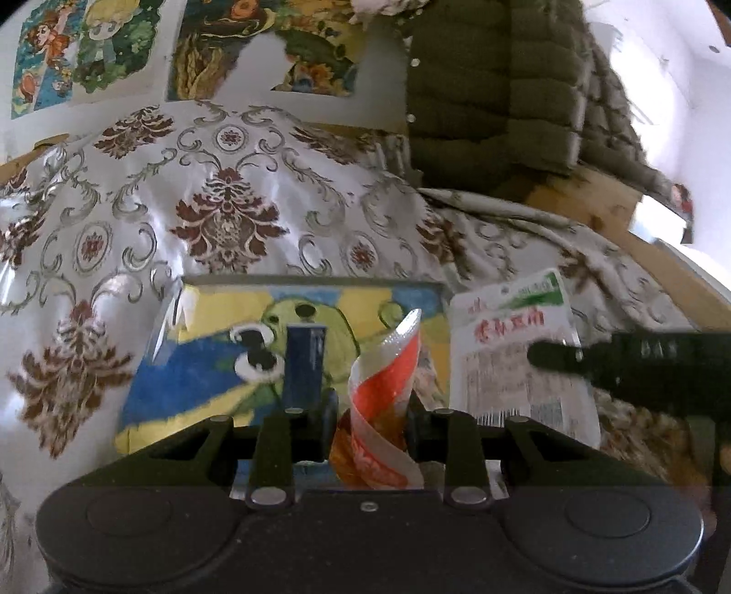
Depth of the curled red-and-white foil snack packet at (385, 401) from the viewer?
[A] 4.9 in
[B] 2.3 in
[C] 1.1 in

[A]

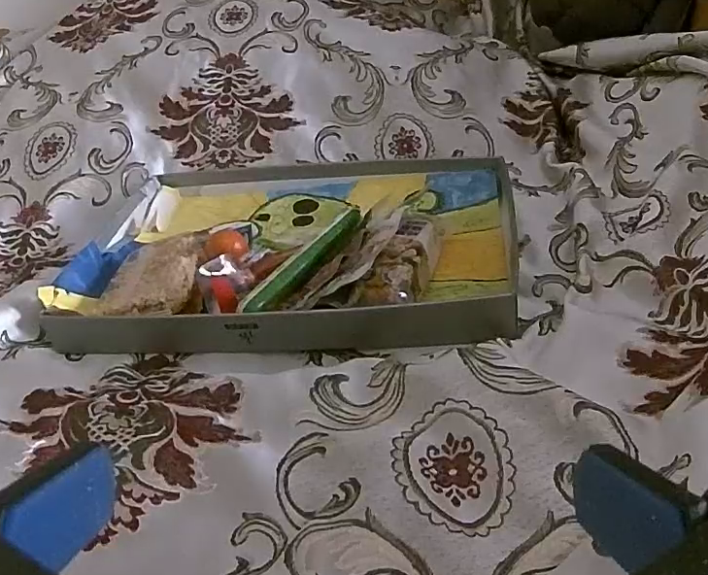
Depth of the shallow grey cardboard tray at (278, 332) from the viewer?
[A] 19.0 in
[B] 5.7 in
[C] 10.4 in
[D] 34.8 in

[A]

